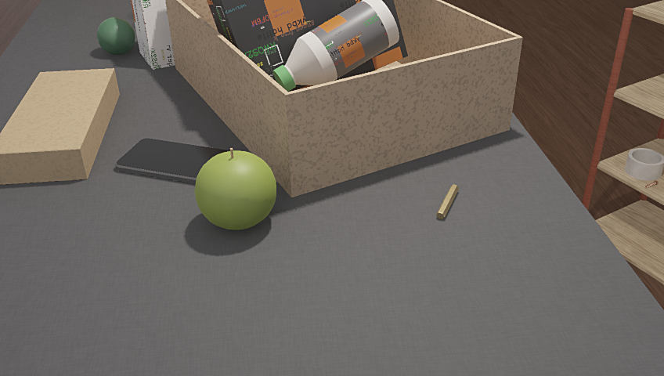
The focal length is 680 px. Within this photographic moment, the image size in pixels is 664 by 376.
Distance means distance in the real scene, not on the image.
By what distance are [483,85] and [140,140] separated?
1.350 ft

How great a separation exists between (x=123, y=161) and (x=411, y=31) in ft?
1.452

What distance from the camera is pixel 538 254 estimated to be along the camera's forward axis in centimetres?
64.0

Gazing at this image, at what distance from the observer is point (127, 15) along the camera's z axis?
1229mm

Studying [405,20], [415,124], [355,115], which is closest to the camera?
[355,115]

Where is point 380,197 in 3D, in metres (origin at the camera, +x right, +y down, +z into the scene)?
(0.052, 0.010, 0.724)

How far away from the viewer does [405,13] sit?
96.8cm

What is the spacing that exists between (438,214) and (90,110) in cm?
43.6

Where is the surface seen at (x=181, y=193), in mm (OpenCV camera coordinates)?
(-163, 6, 737)

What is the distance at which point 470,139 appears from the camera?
81.9cm

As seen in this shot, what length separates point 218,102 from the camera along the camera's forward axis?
2.856 feet

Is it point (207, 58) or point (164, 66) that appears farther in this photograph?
point (164, 66)

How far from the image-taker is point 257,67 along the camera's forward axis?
719 millimetres

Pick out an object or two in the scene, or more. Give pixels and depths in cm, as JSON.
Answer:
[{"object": "box", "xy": [58, 127], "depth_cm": 78.5}, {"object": "ball", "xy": [116, 36], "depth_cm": 103.4}, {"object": "bottle", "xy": [339, 45], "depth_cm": 78.6}, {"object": "phone", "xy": [166, 160], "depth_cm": 78.1}]

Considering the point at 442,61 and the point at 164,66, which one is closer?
the point at 442,61

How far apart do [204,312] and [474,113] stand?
15.83 inches

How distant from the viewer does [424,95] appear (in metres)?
0.750

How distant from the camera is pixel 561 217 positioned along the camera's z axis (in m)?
0.689
